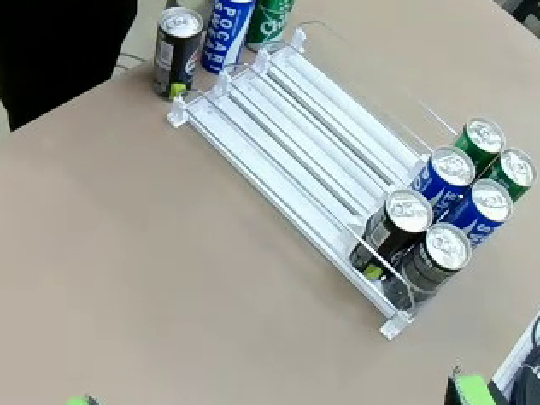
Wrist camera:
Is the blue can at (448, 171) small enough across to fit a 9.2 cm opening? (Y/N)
Y
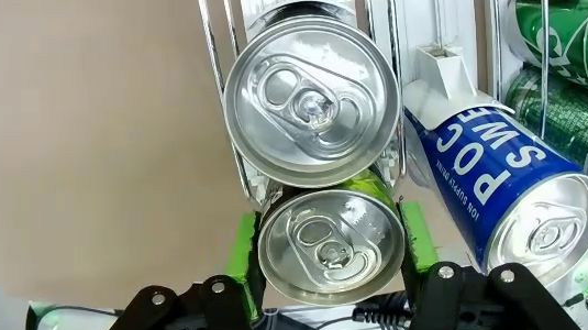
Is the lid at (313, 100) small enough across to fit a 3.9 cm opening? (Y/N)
N
